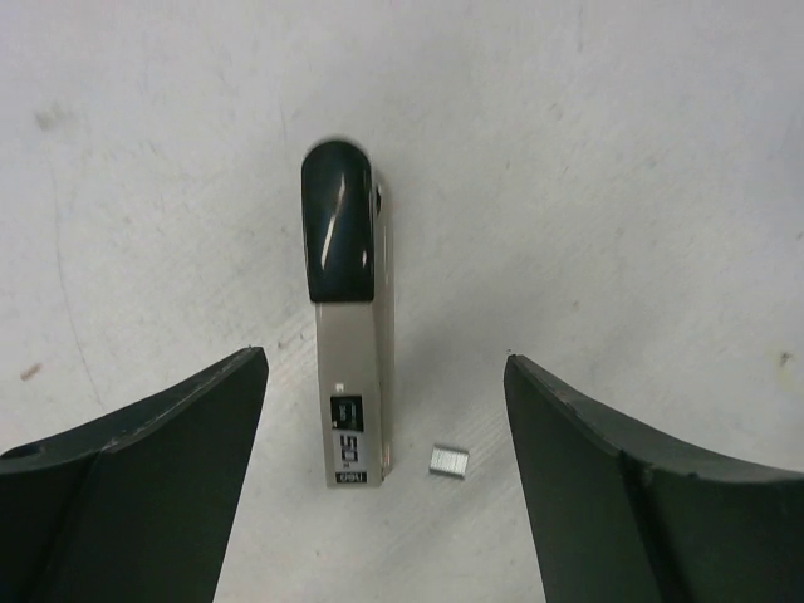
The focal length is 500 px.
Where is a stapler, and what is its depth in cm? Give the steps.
Pixel: (344, 207)
Edges: (343, 140), (360, 485)
Size in the image = √((360 - 343)² + (485 - 140)²) = 345 px
Physical size ≈ 14.0 cm
Distance = focal length · physical size / size in the image = 500 · 14.0 / 345 = 20.3 cm
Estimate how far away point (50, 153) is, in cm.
24.9
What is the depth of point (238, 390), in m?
0.127
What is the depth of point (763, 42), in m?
0.245
